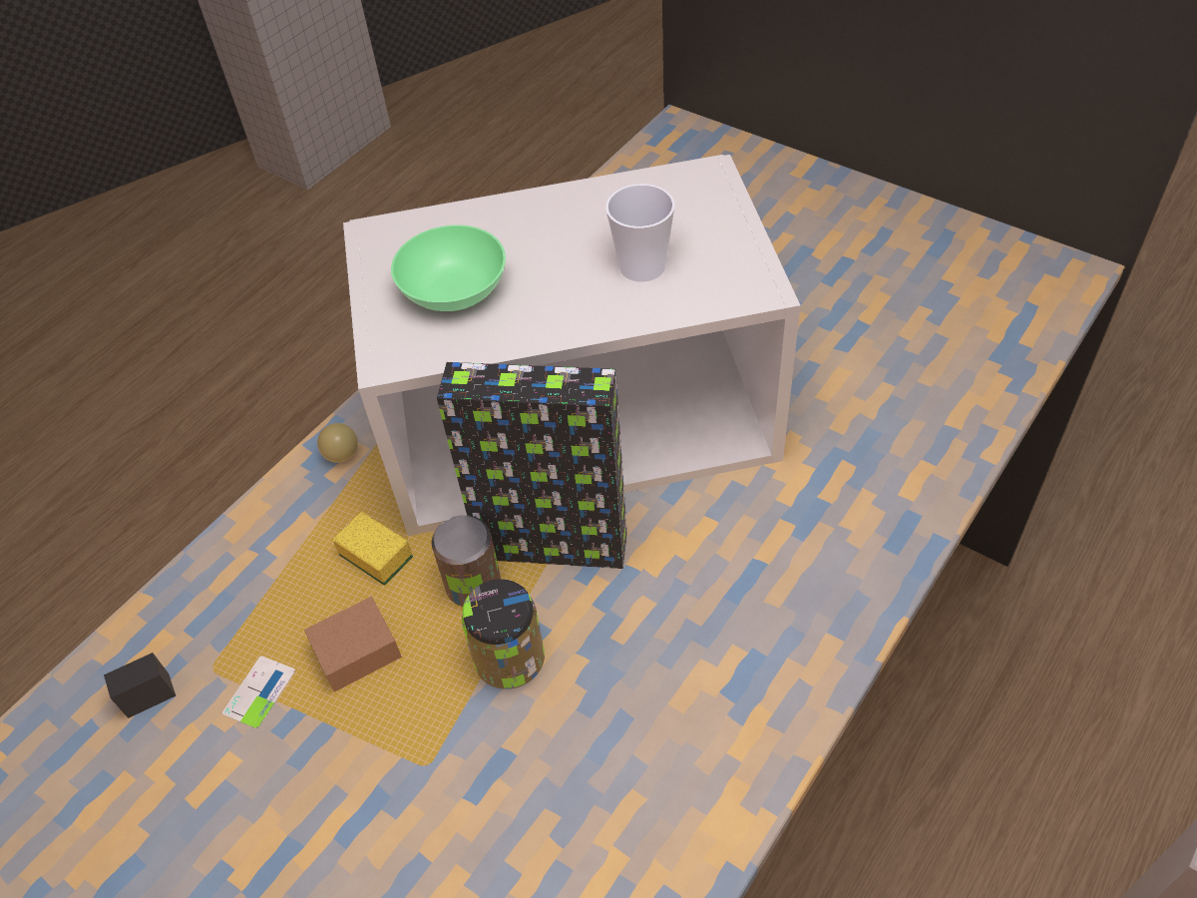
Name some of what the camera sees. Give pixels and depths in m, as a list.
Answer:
- cup [640,242]: 1.312 m
- ball [337,442]: 1.567 m

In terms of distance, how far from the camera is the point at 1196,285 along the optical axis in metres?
2.94

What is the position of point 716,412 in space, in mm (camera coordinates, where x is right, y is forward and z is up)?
(170, 1602, 52)

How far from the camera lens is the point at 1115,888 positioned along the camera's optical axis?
6.567 ft

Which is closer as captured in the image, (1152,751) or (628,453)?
(628,453)

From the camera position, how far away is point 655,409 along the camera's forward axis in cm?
161.2

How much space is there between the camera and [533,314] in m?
1.35

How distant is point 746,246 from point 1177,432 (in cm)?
172.9

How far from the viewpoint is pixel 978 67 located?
1689mm

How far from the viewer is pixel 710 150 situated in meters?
2.02

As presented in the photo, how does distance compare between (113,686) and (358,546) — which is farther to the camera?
(358,546)

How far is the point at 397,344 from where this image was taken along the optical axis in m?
1.33

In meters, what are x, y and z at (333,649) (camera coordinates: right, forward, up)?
(-0.325, 1.365, -0.245)

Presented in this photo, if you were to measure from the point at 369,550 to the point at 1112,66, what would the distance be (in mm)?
1230

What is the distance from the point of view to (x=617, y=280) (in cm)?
137.6

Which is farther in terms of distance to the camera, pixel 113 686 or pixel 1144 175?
pixel 1144 175

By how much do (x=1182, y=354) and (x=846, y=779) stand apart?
146.5cm

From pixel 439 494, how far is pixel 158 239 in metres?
2.20
